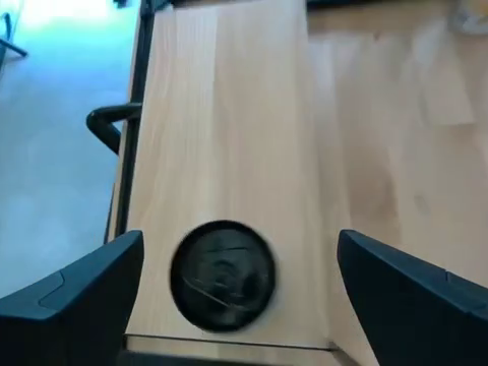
remaining stroke from the fingertips to the canned beverage at <480, 15>: 31.2 cm
left-right and up-down from the gripper axis to the canned beverage at <480, 15>: 29.5 cm right / 11.1 cm up
